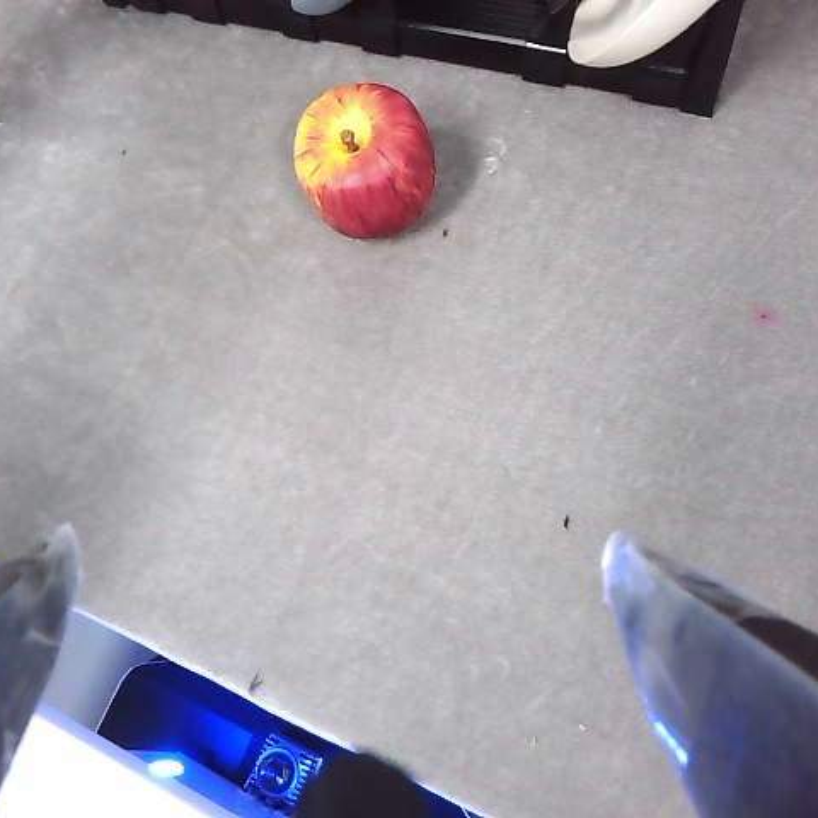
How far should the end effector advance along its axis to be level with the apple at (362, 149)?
approx. 27.4 centimetres
